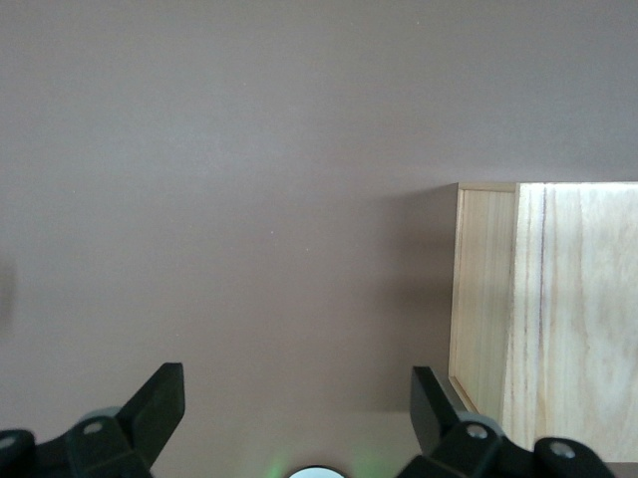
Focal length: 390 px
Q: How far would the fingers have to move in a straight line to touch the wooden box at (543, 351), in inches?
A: 15.9 inches
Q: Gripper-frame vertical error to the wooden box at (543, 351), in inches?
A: 3.6 inches down
